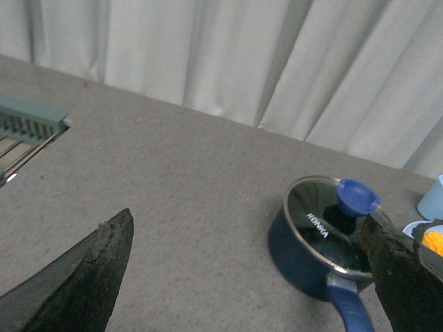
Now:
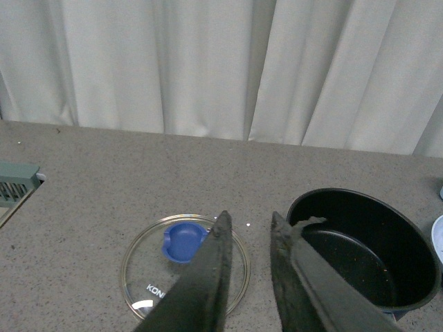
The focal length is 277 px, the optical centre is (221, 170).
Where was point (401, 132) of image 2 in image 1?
[395, 147]
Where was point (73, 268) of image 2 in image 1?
[93, 204]
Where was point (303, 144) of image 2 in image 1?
[307, 140]
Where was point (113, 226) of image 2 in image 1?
[130, 177]
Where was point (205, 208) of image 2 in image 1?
[212, 178]
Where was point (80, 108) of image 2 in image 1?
[109, 67]
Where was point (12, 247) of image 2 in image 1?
[41, 177]
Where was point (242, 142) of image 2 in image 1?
[252, 128]
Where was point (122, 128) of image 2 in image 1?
[144, 93]
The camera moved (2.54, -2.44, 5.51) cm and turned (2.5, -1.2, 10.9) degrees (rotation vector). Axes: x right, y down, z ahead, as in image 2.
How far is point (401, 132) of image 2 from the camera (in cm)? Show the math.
In image 1: (395, 147)
Lens distortion: small
With the camera's turn undone = (395, 147) rotated by (-2.5, 1.2, -10.9) degrees = (396, 126)
Parallax in y = 126 - 132 = -6 px, too small to triangulate
Depth by eye ≈ 61.8 cm
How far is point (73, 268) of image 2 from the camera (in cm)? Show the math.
In image 1: (93, 204)
Lens distortion: small
With the camera's turn undone = (93, 204) rotated by (-2.5, 1.2, -10.9) degrees = (109, 239)
Parallax in x = 109 - 73 = 36 px
Pixels from centre = 109 - 221 = -112 px
Depth = (focal length * move right - pixels from centre * move ahead) / parallax = (277 * 2.54 - (-112) * 5.51) / 36 = (703.58 - (-617.12)) / 36 = 1320.7 / 36 = 36.7 cm
